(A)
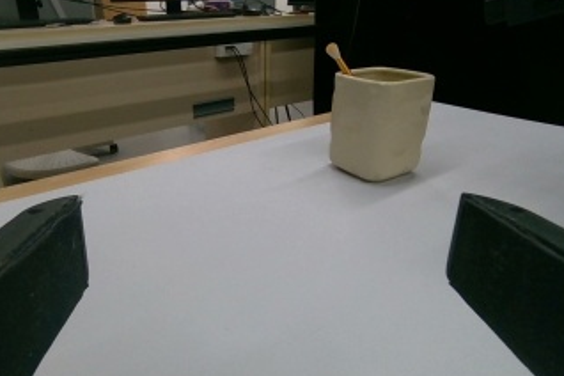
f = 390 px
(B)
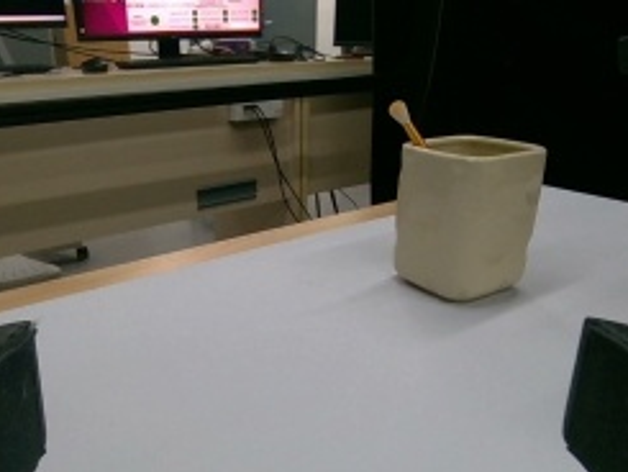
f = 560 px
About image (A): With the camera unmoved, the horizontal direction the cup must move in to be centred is left.
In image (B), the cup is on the right.
